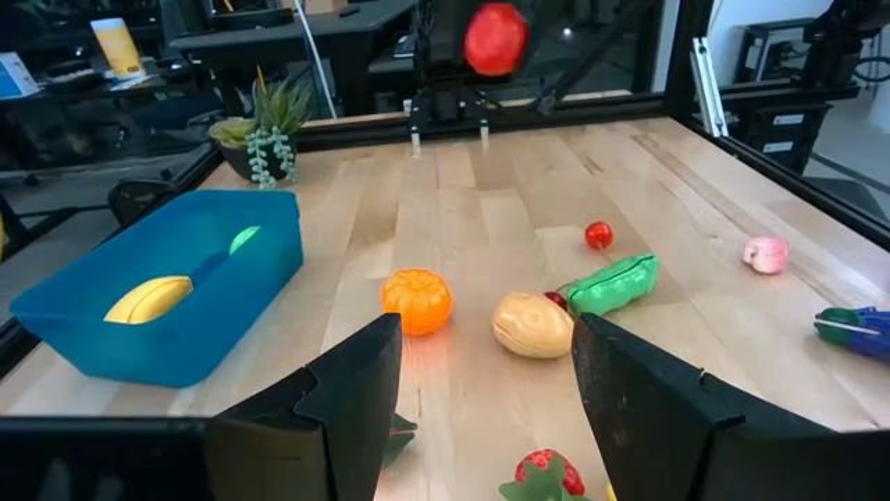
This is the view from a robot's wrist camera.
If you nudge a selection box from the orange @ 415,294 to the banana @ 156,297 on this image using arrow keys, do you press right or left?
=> left
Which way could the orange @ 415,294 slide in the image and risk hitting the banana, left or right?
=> left
